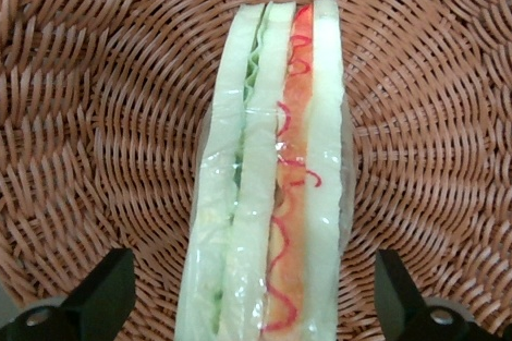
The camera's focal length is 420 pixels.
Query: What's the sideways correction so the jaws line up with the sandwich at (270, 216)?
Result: right: 6 millimetres
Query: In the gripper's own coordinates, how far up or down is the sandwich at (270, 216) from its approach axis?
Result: up: 26 millimetres
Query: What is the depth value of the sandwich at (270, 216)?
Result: 137 millimetres
